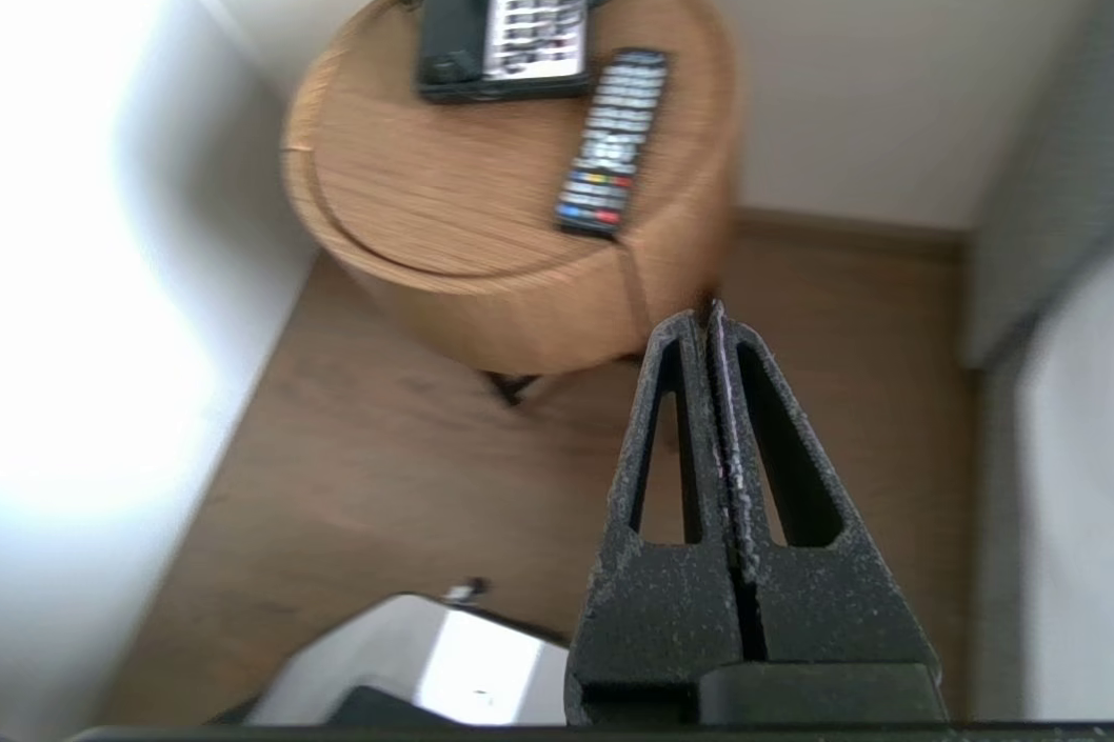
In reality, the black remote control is 2 in wide.
